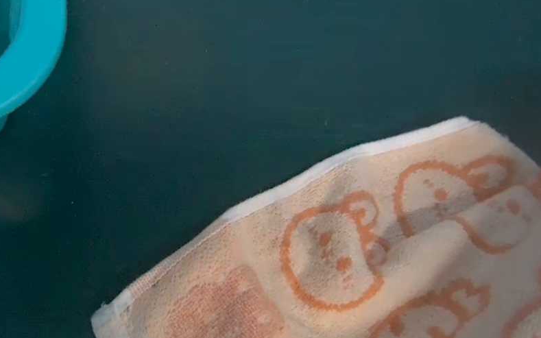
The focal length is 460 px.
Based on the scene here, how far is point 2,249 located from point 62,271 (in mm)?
29

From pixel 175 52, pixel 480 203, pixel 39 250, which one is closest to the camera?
pixel 39 250

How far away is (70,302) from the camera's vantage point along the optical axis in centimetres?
19.4

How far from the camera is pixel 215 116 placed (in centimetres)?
24.1

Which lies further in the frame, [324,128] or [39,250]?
[324,128]

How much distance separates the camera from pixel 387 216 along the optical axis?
10.12 inches

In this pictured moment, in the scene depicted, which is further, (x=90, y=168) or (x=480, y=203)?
(x=480, y=203)

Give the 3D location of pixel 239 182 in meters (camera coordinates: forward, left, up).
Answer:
(0.237, 0.018, -0.006)

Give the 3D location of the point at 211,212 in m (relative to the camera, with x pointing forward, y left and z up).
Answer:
(0.228, 0.030, -0.020)

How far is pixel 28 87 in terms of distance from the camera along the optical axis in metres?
0.113

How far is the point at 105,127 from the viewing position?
0.219 metres

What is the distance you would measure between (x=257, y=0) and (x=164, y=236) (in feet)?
0.450

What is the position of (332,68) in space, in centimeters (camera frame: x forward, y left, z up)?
(27.2, -3.1, 5.2)

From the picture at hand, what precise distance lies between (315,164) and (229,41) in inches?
2.99

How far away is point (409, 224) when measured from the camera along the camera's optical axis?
0.259m

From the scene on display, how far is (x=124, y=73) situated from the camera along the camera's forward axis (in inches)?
9.00

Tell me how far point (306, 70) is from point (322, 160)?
0.157 ft

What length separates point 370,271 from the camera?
24.0 cm

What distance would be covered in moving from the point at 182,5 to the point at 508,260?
18.8cm

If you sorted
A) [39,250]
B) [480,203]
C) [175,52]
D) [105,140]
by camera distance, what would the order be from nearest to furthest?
[39,250] → [105,140] → [175,52] → [480,203]

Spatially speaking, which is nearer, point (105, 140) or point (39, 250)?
point (39, 250)

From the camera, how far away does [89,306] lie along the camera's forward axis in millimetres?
197

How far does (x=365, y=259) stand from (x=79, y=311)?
0.134m
